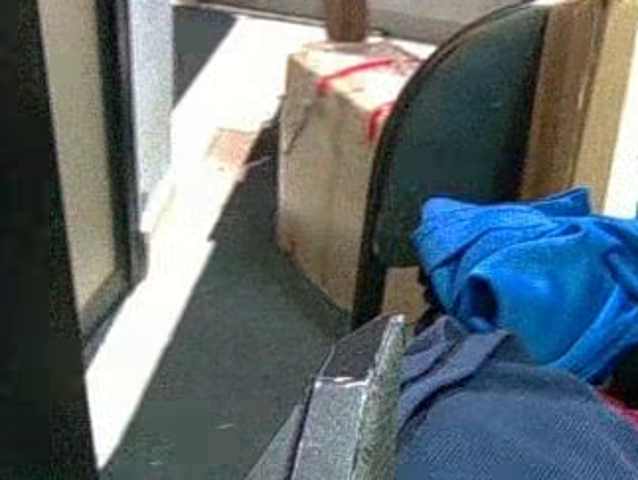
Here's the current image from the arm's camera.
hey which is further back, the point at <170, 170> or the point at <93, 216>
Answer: The point at <170, 170>
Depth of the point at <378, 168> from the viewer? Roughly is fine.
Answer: 51 cm
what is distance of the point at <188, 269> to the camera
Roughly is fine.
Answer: 121 cm
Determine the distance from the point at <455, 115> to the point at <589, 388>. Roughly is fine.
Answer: 26 cm
